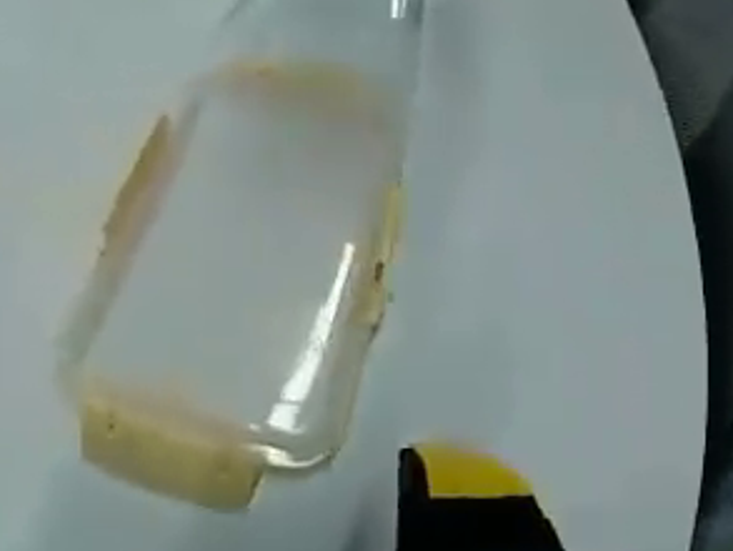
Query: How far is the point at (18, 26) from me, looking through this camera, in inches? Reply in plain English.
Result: The depth of the point at (18, 26) is 10.3 inches.
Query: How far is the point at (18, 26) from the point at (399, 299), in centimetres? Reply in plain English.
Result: Measured in 3D, the distance from the point at (18, 26) to the point at (399, 299) is 29.3 centimetres.
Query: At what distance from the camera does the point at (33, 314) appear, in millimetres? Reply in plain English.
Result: The z-distance from the camera to the point at (33, 314) is 181 millimetres.
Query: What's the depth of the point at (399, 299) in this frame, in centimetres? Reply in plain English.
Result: The distance between the lens and the point at (399, 299) is 21.0 centimetres.
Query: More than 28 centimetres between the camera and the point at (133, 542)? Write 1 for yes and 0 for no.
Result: 0
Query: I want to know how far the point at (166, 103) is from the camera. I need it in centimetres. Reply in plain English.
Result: The z-distance from the camera to the point at (166, 103) is 24.1 centimetres.
